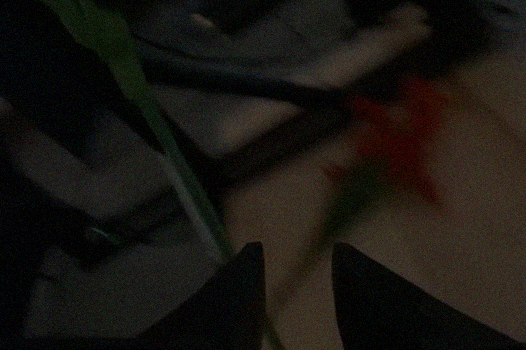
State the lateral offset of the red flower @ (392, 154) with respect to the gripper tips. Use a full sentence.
To be in line with the red flower @ (392, 154), the fingertips should slide 4.7 inches to the right.
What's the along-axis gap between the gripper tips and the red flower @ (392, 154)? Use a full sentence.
Moving straight along its axis, the tool tip reaches the level of the red flower @ (392, 154) after 11.2 inches.
